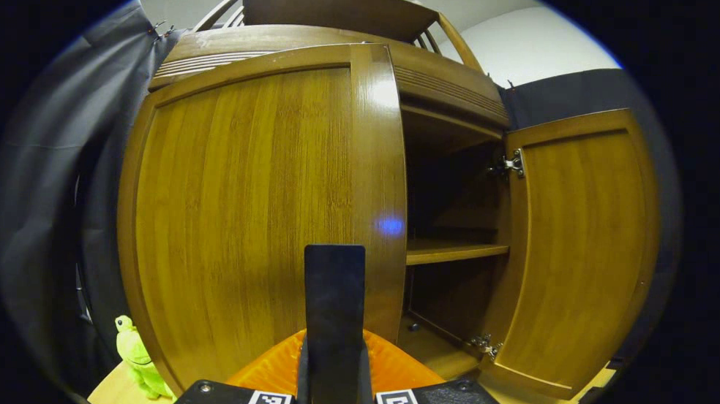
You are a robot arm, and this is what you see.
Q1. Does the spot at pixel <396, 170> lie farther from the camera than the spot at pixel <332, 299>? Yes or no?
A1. yes

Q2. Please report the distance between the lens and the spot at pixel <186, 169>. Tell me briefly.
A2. Looks like 14 centimeters.

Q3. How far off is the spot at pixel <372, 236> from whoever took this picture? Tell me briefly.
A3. About 14 centimeters from the camera.

